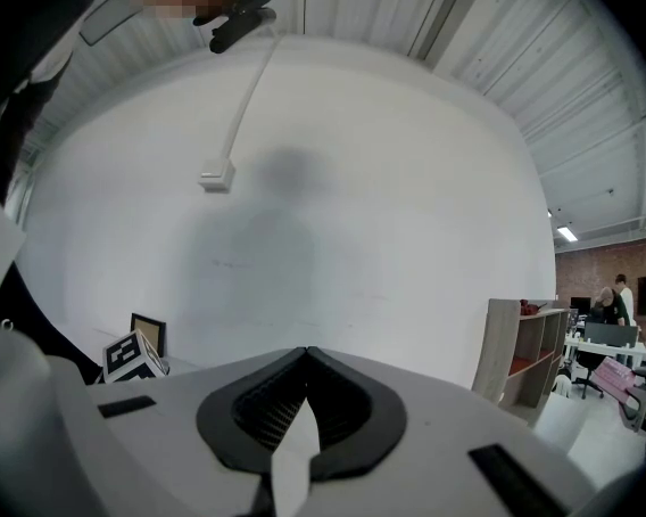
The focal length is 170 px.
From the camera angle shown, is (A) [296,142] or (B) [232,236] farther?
(A) [296,142]

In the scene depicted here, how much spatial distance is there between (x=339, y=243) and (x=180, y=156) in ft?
2.187

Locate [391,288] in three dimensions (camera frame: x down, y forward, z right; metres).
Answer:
(0.087, 0.485, 0.203)

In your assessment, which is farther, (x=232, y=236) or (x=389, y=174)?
(x=389, y=174)

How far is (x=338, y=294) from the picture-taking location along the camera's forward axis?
1.529 feet

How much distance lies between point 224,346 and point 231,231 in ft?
1.111

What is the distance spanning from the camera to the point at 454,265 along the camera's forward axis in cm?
52.0

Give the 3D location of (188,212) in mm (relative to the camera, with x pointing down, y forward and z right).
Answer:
(-152, 446, -427)

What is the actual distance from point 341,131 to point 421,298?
619mm

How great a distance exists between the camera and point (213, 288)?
430mm

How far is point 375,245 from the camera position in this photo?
1.622 feet

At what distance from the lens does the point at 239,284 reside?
44.0 cm

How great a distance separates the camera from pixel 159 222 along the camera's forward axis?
43.1cm

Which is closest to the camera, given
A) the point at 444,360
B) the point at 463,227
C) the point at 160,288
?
the point at 160,288

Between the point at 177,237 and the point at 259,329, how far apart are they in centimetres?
39.0

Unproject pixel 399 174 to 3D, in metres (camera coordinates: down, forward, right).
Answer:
(-0.284, 0.535, 0.264)

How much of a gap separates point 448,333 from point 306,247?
0.553m

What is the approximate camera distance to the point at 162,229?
43.0 cm

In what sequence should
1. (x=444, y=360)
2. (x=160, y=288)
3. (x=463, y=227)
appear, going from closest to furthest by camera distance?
(x=160, y=288)
(x=444, y=360)
(x=463, y=227)

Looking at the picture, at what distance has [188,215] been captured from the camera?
1.460 ft

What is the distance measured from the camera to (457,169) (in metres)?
0.577

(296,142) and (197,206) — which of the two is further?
(296,142)

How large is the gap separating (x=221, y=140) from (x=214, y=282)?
502 millimetres
